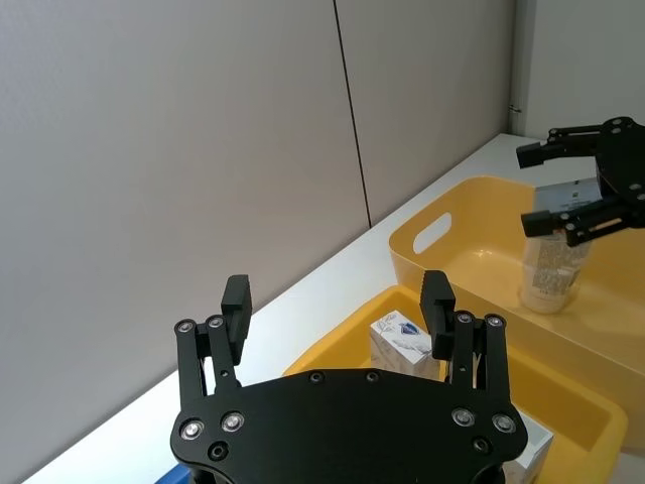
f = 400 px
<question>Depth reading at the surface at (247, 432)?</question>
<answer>about 0.107 m</answer>
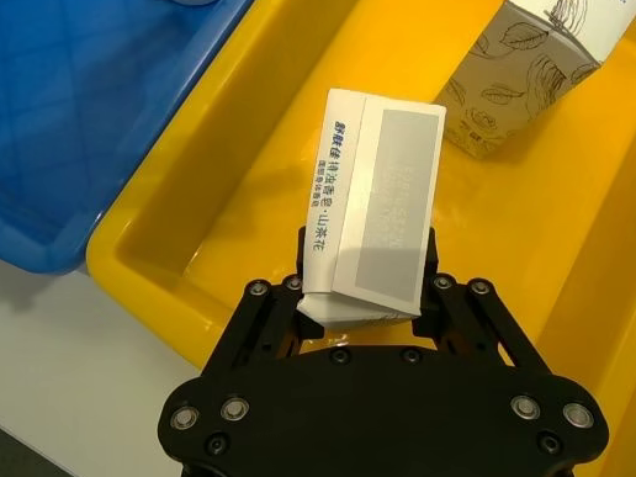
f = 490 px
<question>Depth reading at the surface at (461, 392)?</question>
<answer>about 0.113 m</answer>
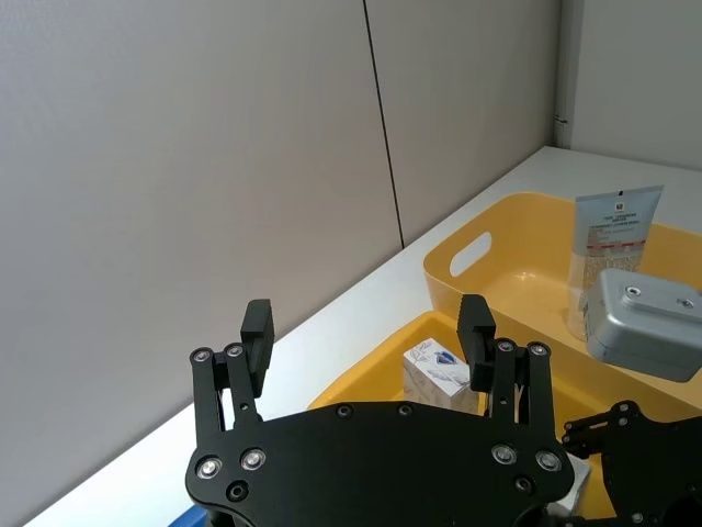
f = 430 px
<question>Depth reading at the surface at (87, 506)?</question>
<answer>about 0.417 m</answer>
